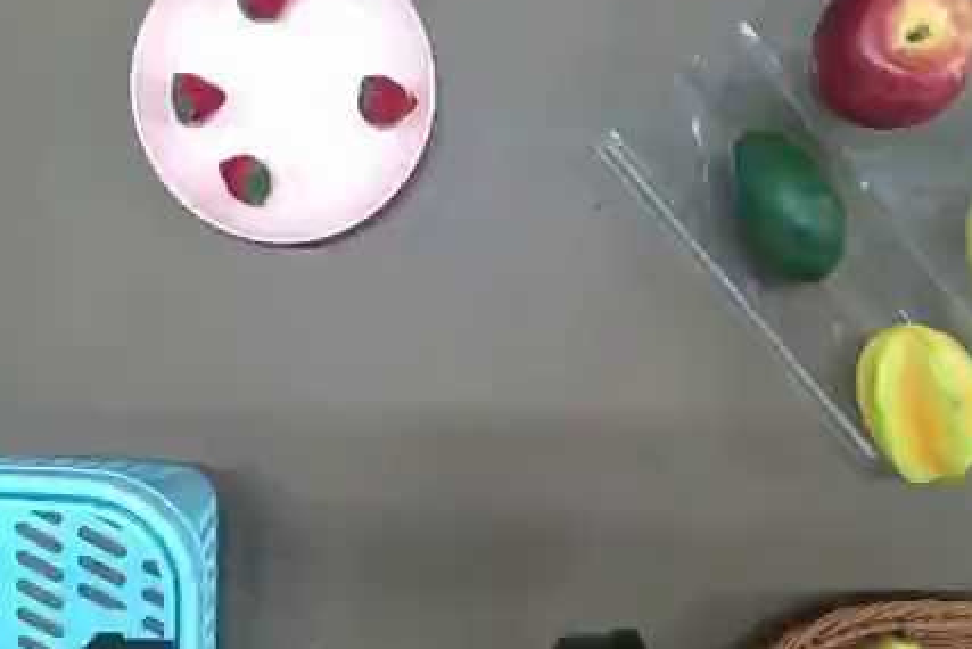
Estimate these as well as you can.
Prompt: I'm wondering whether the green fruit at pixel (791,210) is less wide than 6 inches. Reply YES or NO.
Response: YES.

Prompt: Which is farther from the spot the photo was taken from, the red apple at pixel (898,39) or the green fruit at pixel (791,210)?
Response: The green fruit.

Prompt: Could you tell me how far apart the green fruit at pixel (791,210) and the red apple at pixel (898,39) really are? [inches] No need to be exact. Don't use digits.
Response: Four inches.

